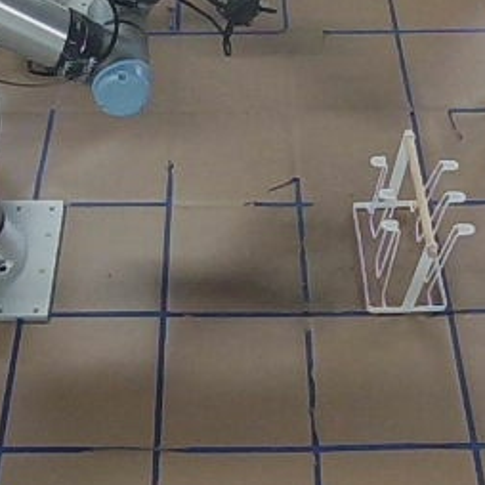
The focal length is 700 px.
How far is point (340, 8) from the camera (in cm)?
157.4
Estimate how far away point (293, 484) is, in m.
1.033
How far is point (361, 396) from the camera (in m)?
1.102
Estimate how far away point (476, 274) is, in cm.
121.7
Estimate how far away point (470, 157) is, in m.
1.349
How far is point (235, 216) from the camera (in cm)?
128.3
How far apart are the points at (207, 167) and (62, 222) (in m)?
0.295
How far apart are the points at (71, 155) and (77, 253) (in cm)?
23.1
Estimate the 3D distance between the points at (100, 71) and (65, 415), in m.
0.504
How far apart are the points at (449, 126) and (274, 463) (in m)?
0.789
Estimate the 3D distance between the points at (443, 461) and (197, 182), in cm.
67.0
